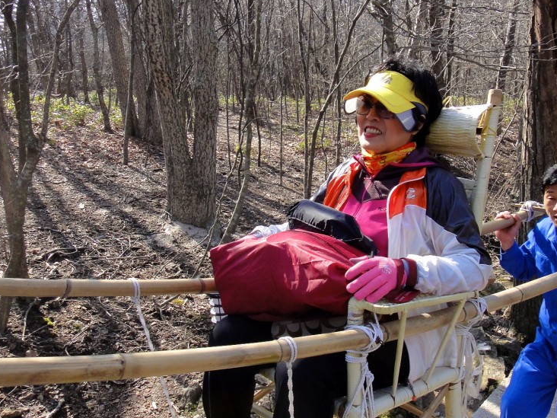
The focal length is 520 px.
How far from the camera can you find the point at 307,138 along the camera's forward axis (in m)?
5.07

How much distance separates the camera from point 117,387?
9.99 ft

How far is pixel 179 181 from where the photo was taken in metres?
5.19

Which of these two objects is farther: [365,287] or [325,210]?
[325,210]

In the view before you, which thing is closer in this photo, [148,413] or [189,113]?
[148,413]

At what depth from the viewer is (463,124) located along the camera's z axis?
7.01 feet

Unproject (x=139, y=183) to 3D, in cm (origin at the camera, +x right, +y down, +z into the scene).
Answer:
(-184, -33, 698)

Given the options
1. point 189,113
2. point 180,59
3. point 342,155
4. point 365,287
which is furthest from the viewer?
point 342,155

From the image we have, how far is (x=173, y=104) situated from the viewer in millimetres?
5157

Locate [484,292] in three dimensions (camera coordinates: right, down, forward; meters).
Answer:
(2.02, 0.82, 5.04)

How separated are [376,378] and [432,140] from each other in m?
1.04

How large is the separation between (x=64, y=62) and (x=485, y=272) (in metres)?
16.4

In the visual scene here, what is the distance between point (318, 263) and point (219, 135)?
9.13m

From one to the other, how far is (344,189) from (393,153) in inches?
11.6

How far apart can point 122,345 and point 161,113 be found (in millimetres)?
2608

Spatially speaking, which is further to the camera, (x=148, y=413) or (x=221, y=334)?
(x=148, y=413)

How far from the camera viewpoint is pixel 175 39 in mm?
6022

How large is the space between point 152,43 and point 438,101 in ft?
12.6

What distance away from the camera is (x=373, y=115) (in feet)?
6.93

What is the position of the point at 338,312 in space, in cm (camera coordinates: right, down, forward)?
(21, 36, 178)

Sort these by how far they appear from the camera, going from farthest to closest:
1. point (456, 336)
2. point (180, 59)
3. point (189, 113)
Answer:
point (189, 113) → point (180, 59) → point (456, 336)

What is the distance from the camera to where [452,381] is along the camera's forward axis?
78.9 inches

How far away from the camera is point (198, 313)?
154 inches
